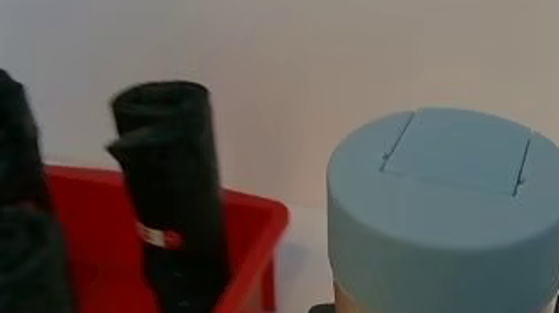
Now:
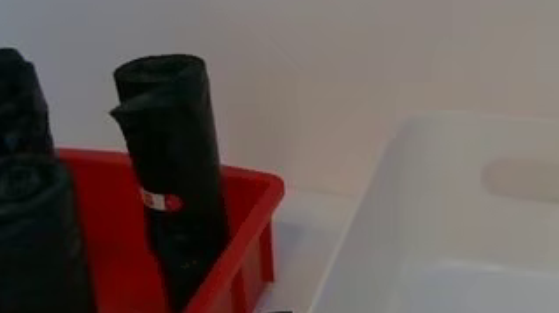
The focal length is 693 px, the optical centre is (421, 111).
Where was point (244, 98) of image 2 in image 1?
[245, 112]
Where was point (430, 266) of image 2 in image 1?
hidden
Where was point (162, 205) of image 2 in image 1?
[160, 241]
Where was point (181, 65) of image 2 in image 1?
[183, 95]
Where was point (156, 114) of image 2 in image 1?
[156, 149]
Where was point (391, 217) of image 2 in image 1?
hidden
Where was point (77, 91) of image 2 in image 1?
[69, 98]
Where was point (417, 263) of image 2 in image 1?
hidden
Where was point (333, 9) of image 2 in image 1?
[343, 24]
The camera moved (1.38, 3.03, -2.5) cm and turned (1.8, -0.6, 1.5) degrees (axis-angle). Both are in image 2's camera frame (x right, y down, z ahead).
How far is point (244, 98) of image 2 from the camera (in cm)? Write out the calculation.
In image 1: (245, 112)
Lens distortion: small
With the camera's turn undone = (245, 112) rotated by (-1.8, 0.6, -1.5) degrees = (253, 138)
Shift in y = 138 - 98 = 40 px
Pixels from centre = 138 - 111 = 27 px
Depth = (focal length * move down - pixels from centre * move ahead) / shift = (693 * 3.03 - 27 * (-2.5)) / 40 = (2099.79 - (-67.5)) / 40 = 2167.29 / 40 = 54.2 cm
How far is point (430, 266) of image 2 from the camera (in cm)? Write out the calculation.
In image 1: hidden, so can't triangulate
Depth ≈ 46.6 cm
